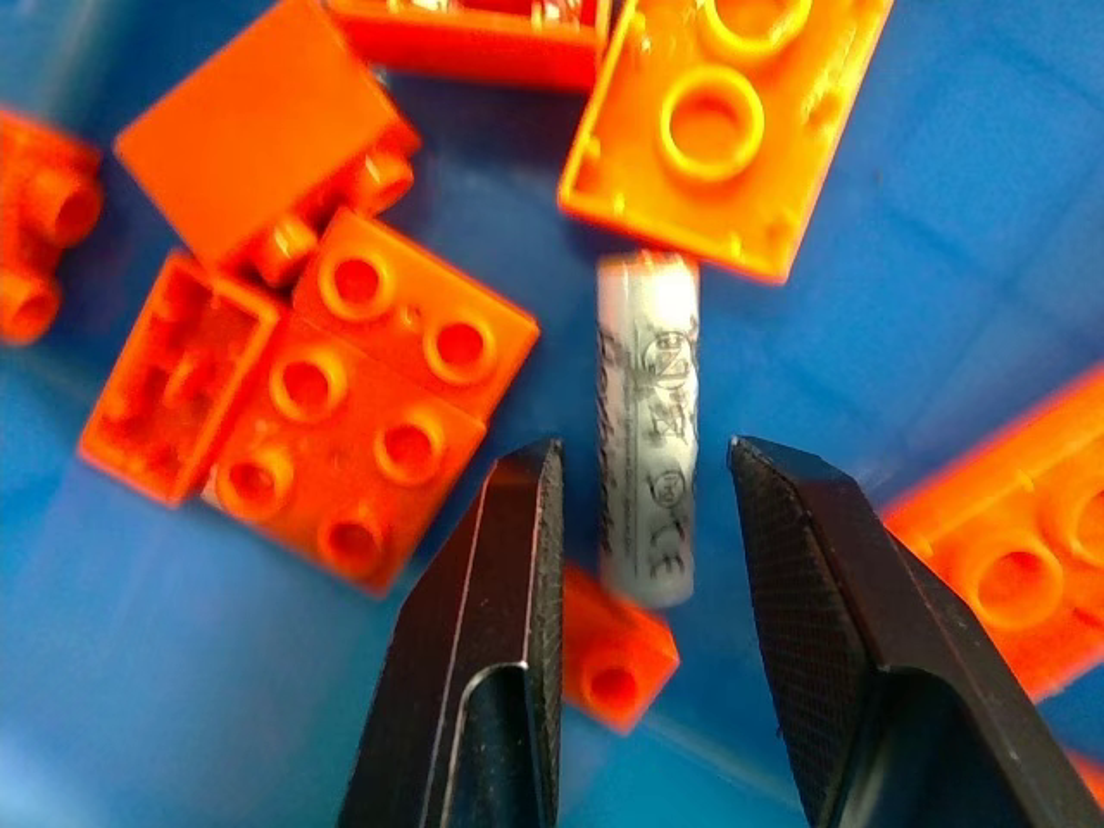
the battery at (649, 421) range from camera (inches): 3.7
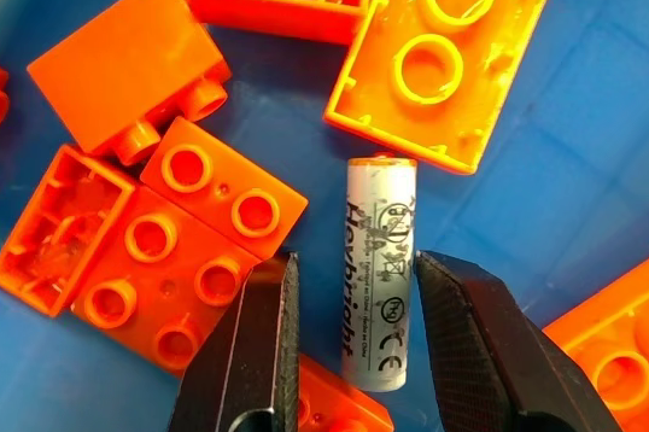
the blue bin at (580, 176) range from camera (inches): 4.2
